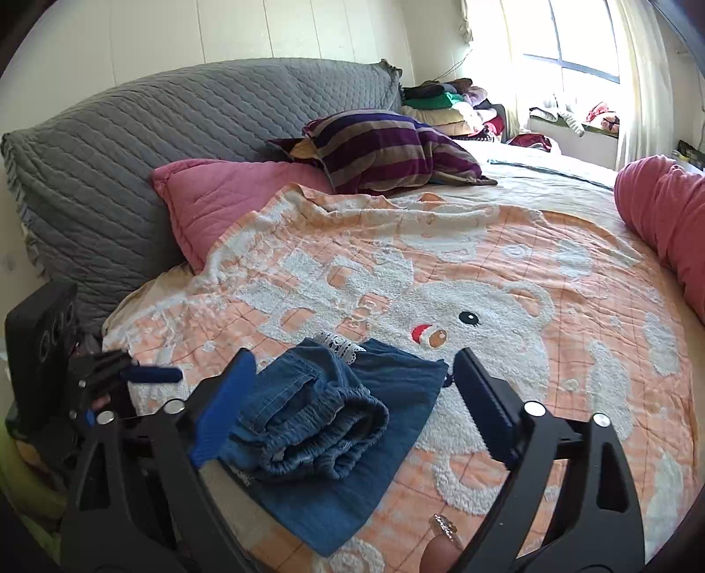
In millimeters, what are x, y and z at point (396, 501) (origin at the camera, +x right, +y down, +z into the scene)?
(40, 195, 181)

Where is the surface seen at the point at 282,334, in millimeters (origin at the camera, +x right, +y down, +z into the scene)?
(-104, 79, 393)

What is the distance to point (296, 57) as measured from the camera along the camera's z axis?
0.963 m

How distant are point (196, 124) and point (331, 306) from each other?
693 mm

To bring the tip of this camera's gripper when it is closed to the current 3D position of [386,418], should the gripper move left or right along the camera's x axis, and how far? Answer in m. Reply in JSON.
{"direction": "right", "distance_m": 0.031}

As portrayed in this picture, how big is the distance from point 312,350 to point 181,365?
0.229 m

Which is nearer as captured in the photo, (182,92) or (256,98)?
(182,92)

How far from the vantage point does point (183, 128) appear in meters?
0.587

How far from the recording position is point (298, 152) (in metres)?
0.812

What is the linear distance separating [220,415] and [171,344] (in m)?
0.401

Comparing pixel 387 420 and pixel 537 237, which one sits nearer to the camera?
pixel 387 420

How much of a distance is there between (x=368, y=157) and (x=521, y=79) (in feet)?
7.655

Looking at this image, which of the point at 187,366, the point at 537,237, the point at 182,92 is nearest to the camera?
the point at 187,366

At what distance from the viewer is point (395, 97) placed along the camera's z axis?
4.873ft

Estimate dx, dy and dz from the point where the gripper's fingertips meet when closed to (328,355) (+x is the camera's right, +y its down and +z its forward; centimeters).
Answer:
(-2.7, 4.3, 15.9)

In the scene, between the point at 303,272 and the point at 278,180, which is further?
the point at 278,180

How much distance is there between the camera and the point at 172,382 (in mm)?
199

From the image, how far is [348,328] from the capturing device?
1.271 ft

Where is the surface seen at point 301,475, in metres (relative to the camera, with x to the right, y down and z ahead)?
(-0.044, 0.171, 0.192)

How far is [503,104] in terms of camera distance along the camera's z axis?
5.864 ft

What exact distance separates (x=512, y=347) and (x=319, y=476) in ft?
0.914

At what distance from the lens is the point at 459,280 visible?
0.436 meters

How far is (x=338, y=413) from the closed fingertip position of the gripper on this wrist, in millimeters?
123

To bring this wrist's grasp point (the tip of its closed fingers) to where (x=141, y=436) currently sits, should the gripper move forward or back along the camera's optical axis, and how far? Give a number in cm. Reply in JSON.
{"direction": "back", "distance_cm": 7.3}

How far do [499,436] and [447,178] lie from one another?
33.27 inches

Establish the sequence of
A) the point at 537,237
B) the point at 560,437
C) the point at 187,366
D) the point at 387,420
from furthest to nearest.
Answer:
1. the point at 537,237
2. the point at 187,366
3. the point at 387,420
4. the point at 560,437

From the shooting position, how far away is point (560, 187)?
747 mm
